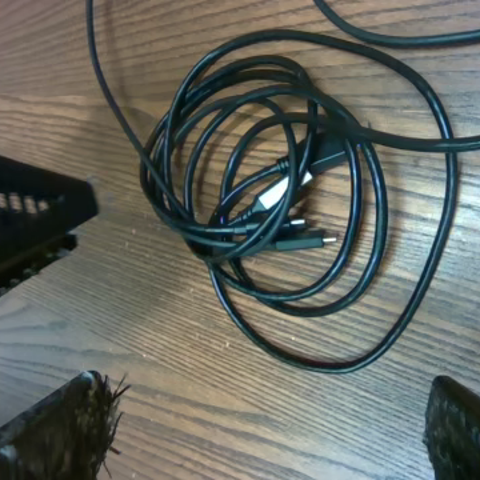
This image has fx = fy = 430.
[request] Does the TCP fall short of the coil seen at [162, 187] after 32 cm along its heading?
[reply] No
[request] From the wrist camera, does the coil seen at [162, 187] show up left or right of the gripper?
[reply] Left
